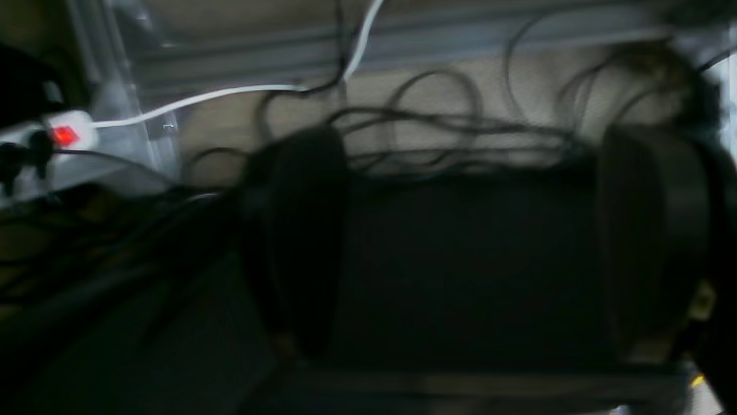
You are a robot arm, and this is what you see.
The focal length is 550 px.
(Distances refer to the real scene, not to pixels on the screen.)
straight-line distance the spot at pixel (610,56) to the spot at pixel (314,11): 374 mm
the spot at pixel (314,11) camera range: 716 mm
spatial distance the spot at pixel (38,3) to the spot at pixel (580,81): 686 mm
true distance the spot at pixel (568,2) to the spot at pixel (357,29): 263 mm
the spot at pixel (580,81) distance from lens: 649 mm
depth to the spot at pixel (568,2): 623 mm
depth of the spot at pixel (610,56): 626 mm
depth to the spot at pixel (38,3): 782 mm
